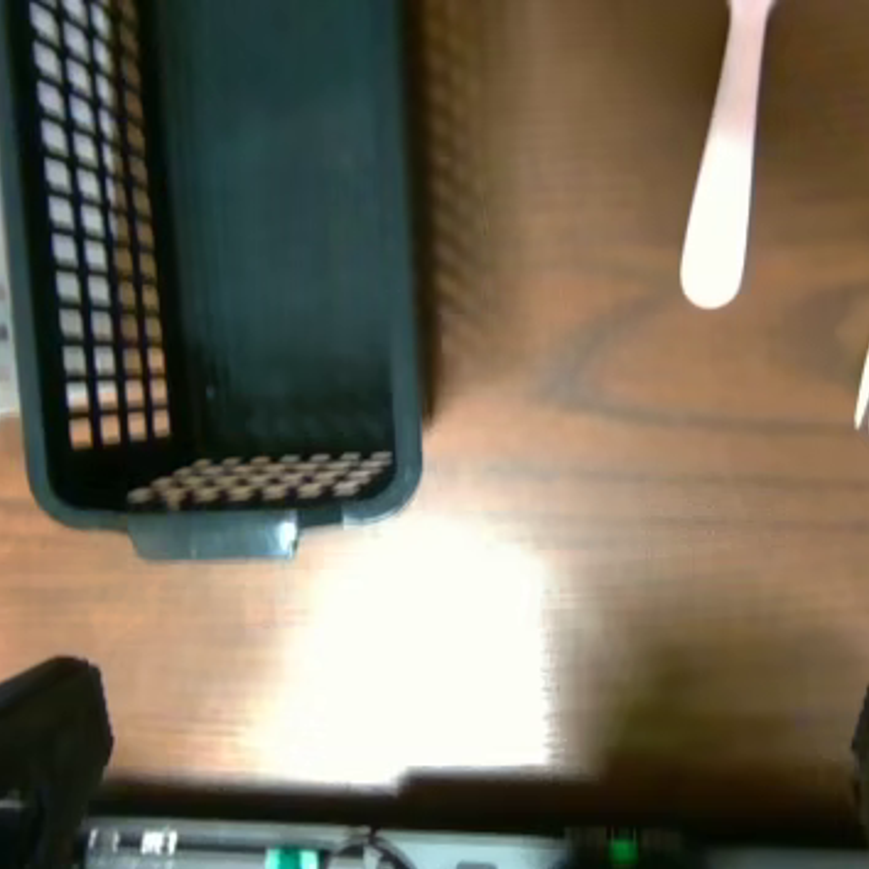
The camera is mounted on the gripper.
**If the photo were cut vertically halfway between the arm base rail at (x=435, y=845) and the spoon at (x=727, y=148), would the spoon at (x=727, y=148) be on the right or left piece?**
Right

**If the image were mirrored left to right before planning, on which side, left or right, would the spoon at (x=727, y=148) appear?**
Left

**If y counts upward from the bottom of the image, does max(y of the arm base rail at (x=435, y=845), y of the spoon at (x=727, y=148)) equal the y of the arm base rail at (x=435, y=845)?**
No

